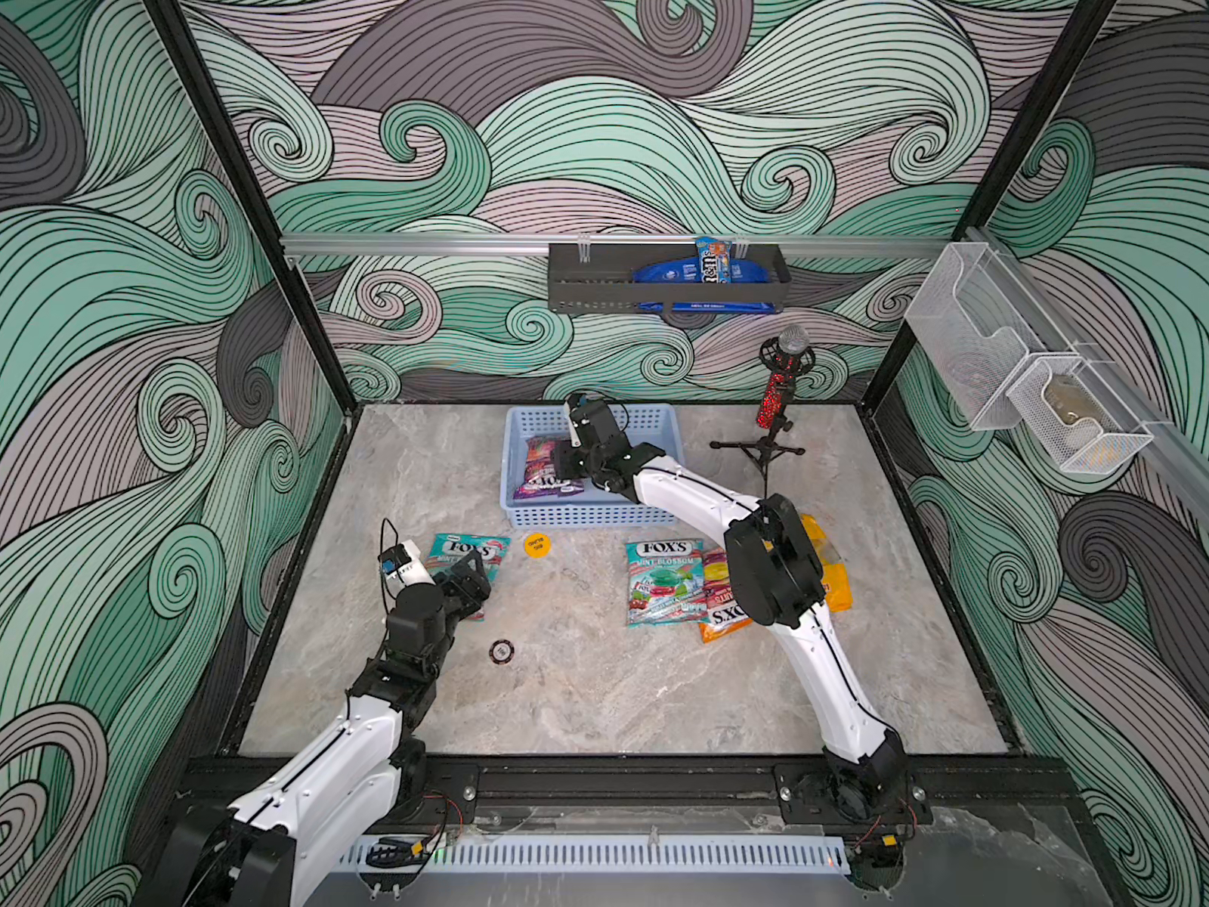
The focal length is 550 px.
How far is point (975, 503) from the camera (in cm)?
95.5
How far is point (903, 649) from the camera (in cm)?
88.1
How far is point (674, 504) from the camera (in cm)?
70.8
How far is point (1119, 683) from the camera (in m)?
0.701
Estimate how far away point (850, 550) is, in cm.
99.9
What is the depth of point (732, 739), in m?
0.798
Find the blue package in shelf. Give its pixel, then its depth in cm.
(678, 270), 94.4 cm
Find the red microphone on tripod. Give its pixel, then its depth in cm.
(784, 357), 97.7 cm
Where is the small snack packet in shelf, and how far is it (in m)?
(715, 254), 0.928 m
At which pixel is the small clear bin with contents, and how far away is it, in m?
(1062, 401), 0.689 m
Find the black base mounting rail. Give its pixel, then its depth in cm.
(1015, 800), 74.8 cm
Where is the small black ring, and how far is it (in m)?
(501, 651), 0.875 m
